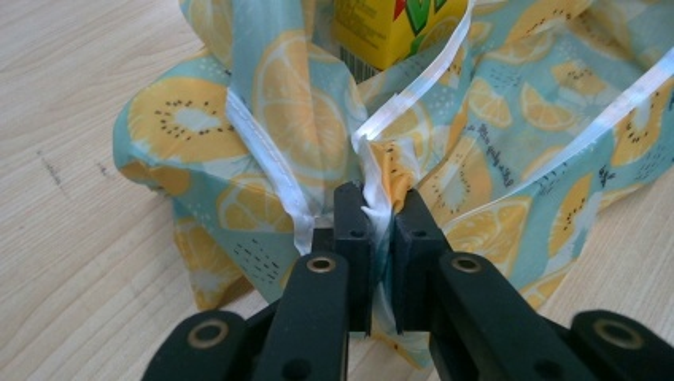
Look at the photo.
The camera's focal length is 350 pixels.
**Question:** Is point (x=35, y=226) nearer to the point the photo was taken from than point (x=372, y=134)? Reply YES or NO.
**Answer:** NO

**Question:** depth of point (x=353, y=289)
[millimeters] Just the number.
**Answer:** 80

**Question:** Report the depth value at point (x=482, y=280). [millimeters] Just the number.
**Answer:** 66

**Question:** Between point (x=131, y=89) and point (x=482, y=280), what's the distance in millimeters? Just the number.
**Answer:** 225

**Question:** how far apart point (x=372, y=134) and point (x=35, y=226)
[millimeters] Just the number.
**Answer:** 172

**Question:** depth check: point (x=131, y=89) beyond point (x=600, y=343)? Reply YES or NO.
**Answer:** YES

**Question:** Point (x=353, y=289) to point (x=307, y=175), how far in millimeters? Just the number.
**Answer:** 35

